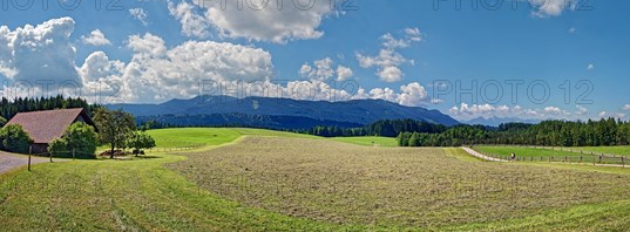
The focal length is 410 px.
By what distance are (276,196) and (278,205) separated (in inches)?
142

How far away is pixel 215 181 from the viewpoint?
36.3m

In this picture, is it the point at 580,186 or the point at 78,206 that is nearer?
the point at 78,206

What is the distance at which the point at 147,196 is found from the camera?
2657 centimetres

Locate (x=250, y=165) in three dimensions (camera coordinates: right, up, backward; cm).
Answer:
(-874, -675, -5510)

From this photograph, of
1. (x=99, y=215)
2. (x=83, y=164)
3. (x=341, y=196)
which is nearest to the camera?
(x=99, y=215)

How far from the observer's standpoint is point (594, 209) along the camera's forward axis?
2540 cm

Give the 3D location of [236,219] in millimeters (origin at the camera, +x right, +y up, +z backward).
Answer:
(-4276, -5642, -22147)

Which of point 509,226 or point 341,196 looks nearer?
point 509,226

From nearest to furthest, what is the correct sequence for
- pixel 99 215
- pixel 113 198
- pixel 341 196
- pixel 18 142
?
pixel 99 215, pixel 113 198, pixel 341 196, pixel 18 142

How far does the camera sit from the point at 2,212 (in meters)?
19.8

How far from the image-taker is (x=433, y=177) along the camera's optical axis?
45.1m

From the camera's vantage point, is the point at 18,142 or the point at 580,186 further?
the point at 18,142

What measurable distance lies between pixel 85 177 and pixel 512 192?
34408 mm

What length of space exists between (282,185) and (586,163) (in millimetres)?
57654

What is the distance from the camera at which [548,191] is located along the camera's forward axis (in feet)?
111

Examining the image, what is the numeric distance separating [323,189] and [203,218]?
560 inches

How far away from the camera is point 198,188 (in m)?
31.3

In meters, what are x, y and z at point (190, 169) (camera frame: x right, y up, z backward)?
(-13.80, -5.92, -45.14)

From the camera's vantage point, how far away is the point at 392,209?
26.4 metres

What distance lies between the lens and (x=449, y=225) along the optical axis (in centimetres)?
2226

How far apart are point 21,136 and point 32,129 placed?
1301 cm

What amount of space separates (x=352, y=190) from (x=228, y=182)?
36.2ft
